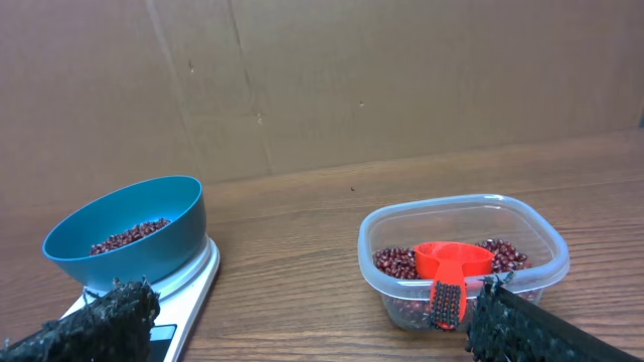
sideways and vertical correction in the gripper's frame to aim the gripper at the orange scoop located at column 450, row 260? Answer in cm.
It's 10.0 cm right and 8.9 cm down in the gripper's frame.

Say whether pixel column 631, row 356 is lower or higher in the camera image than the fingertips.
In the camera image, pixel column 631, row 356 appears lower than the fingertips.

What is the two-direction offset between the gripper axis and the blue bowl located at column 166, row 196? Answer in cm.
The sideways and vertical offset from the gripper's axis to the blue bowl located at column 166, row 196 is 20.9 cm left and 13.3 cm down.

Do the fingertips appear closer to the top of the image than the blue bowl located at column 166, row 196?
No.

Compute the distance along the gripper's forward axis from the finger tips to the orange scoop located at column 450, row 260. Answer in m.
0.130 m from the fingertips.

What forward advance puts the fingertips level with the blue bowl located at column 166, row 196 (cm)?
Approx. 31.9 cm.

